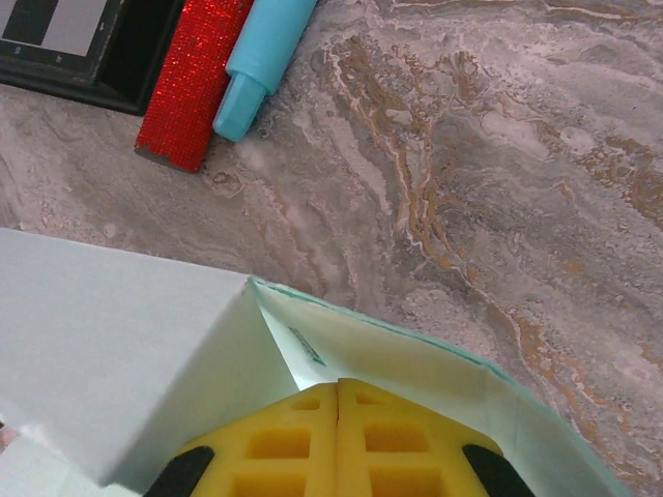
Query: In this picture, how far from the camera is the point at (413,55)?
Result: around 23.7 cm
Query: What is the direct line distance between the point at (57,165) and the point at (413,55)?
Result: around 26.9 cm
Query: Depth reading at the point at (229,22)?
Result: around 24.0 cm
